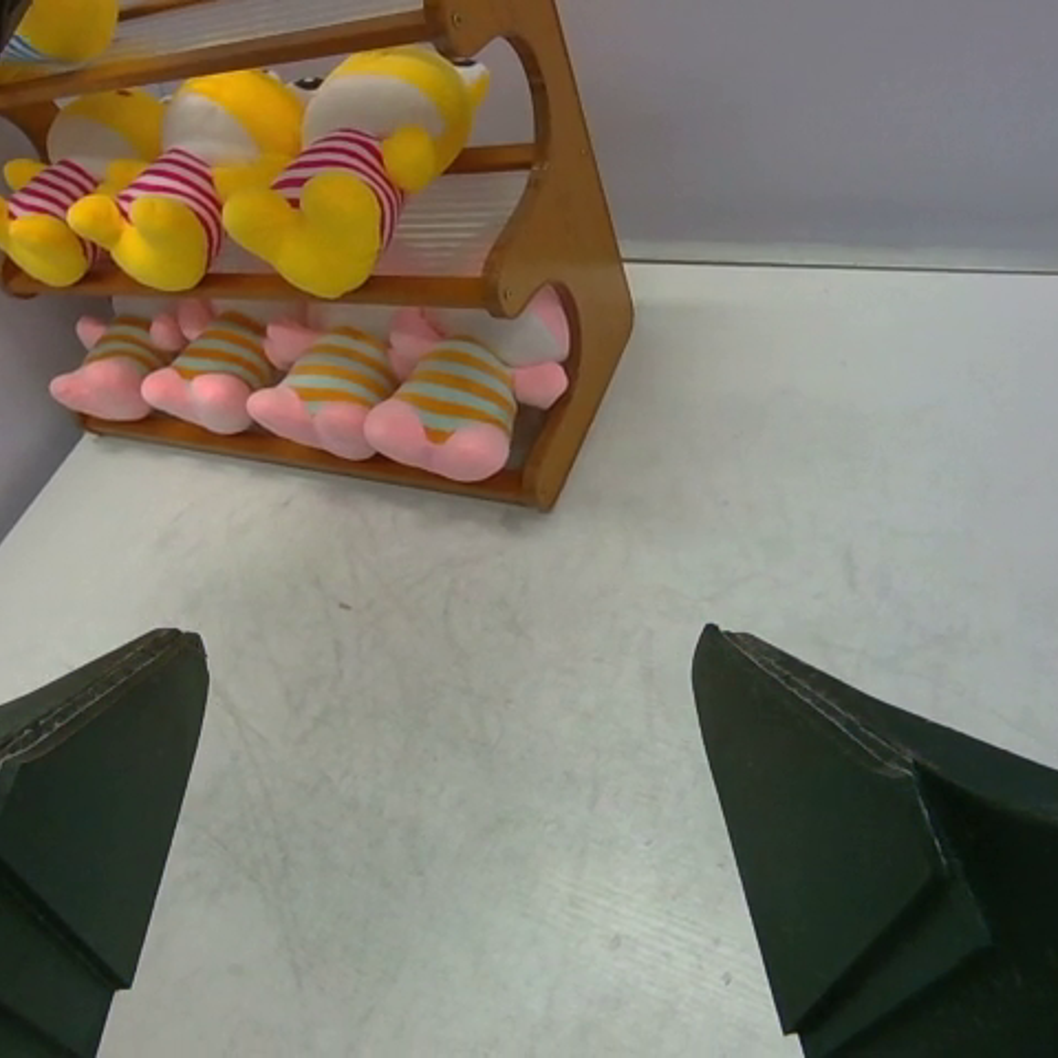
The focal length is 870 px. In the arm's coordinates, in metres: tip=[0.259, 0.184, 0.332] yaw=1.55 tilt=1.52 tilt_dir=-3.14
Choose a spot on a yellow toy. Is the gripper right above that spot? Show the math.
Yellow toy: pixel (389, 122)
Where the gripper would land: (713, 971)
Gap right in the image: about -0.081 m
Gap up in the image: about 0.423 m
Image right, in the arm's axes = (cos(yaw), sin(yaw)) = (cos(1.55), sin(1.55)) = (0.021, 1.000)
Image up, in the arm's axes = (-sin(yaw), cos(yaw)) = (-1.000, 0.021)
Move = gap right * image right + gap up * image up = -0.081 * (0.021, 1.000) + 0.423 * (-1.000, 0.021) = (-0.425, -0.072) m
New position = tip + move = (0.259, 0.184) + (-0.425, -0.072) = (-0.166, 0.112) m
Length of the move = sqrt((-0.425)^2 + (-0.072)^2) = 0.431 m
Lined up (within 0.02 m)? 0.431 >= 0.02, so no
